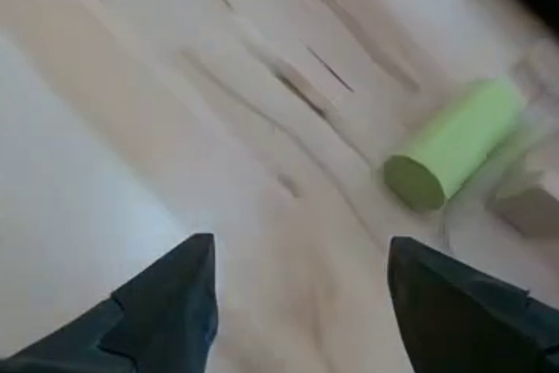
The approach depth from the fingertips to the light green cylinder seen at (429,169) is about 8.9 centimeters.
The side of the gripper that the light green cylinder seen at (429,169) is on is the right.
